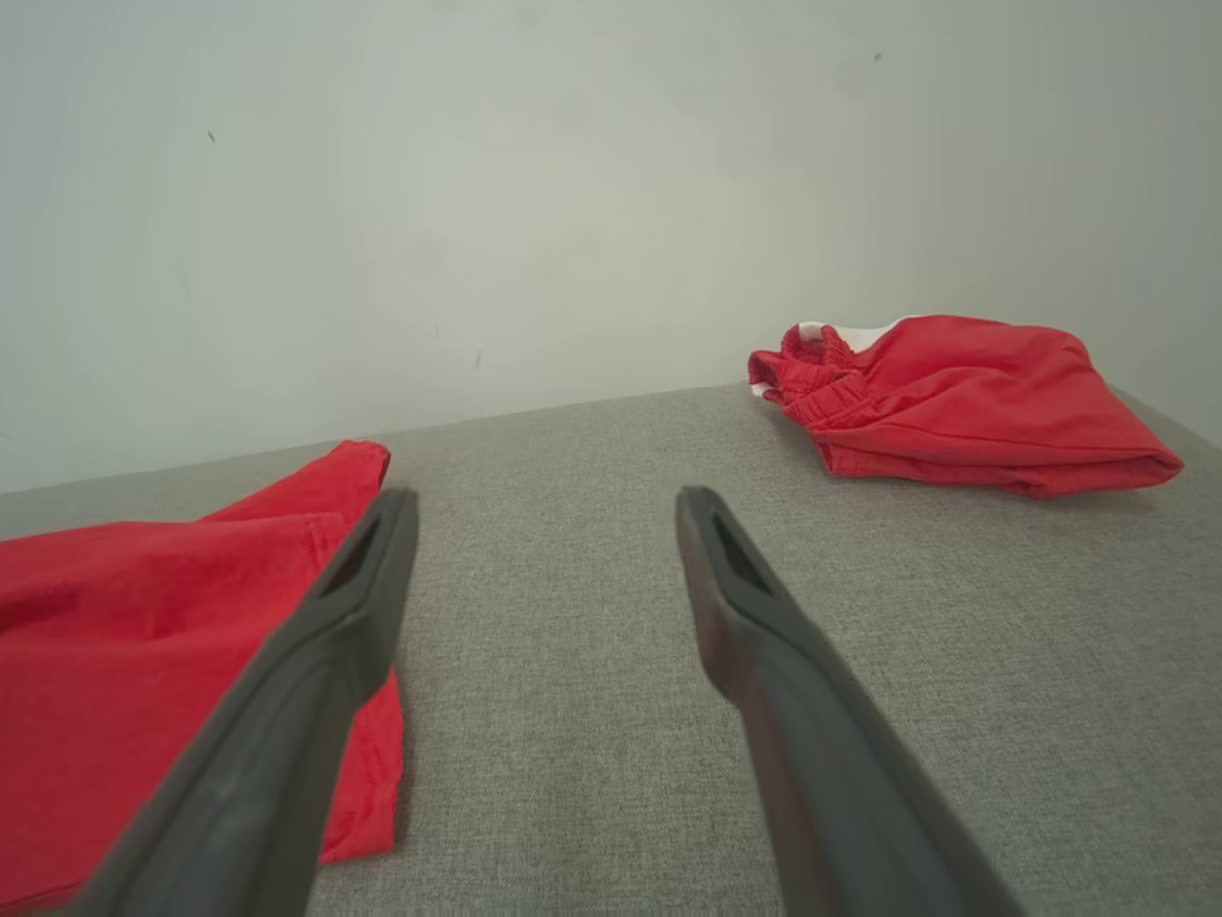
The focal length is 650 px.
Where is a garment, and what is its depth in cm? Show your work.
Pixel: (937, 398)
Edge pixels: (750, 379), (1141, 423)
Apparent size = sqrt((1141 - 750)^2 + (423 - 379)^2) = 393 px
Real size: about 19.1 cm
Depth = focal length * real size / apparent size = 650 * 19.1 / 393 = 31.6 cm
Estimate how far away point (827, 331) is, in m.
0.36
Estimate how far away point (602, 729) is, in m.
0.22
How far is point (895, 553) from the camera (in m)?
0.27
